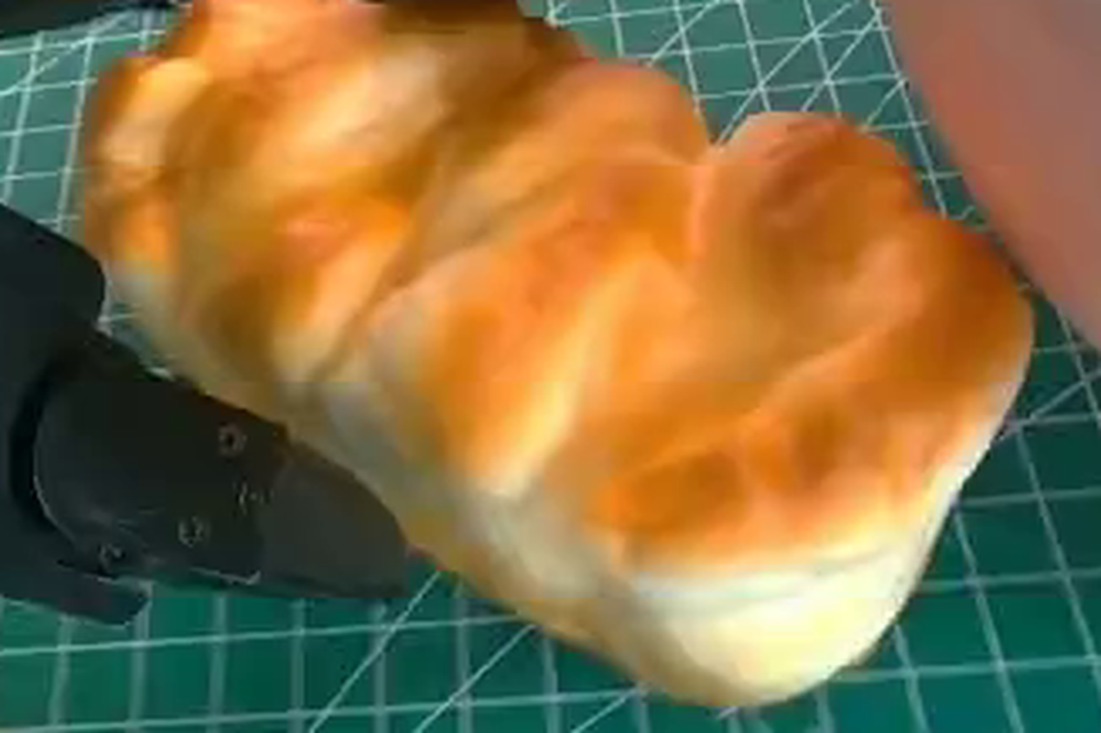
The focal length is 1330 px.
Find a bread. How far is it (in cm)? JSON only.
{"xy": [670, 383], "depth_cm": 12.9}
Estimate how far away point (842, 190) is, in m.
0.133
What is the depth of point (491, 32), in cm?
15.0
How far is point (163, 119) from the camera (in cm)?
15.4
